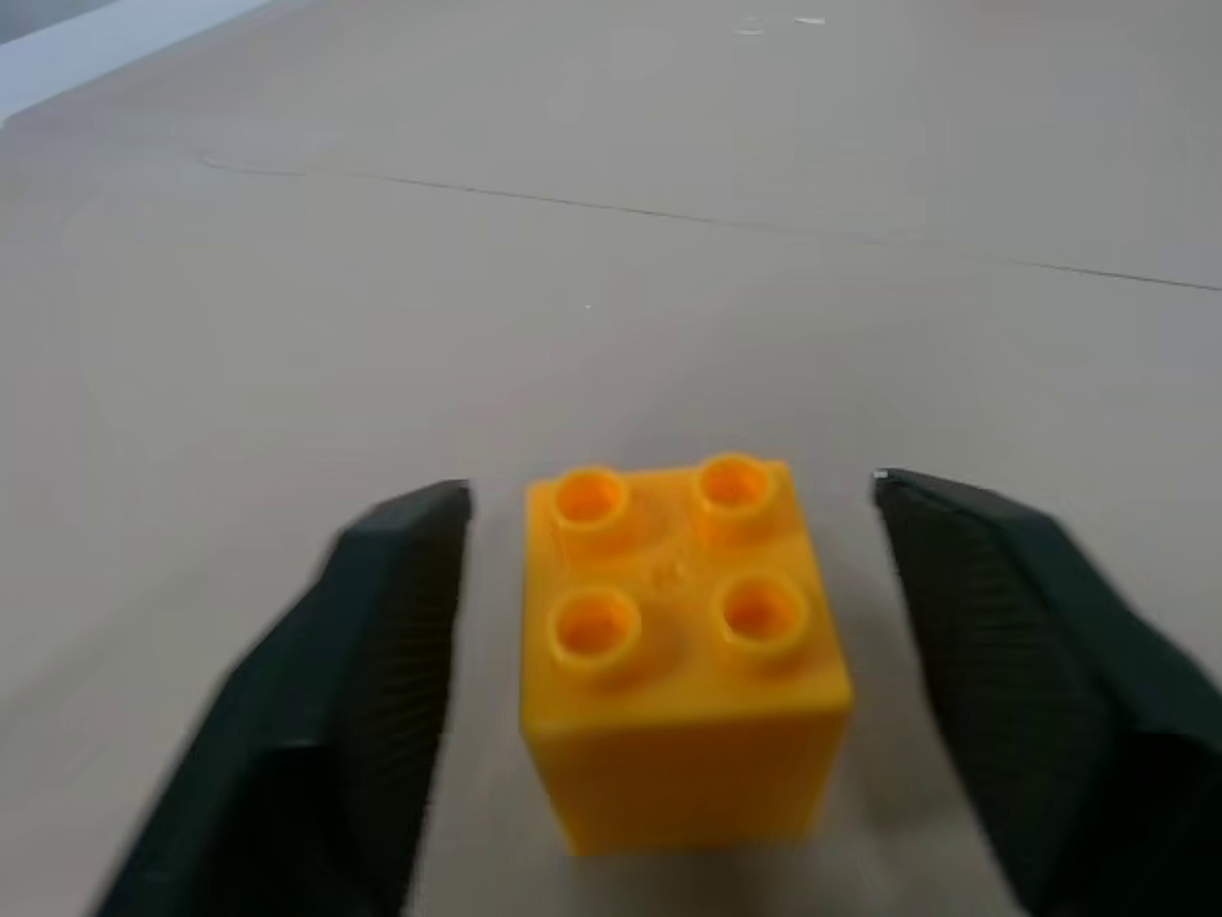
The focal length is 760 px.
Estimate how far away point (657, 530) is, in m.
0.087
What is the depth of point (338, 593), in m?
0.069
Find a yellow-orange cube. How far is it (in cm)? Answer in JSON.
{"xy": [680, 648], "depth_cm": 7.6}
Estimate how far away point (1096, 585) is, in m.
0.066
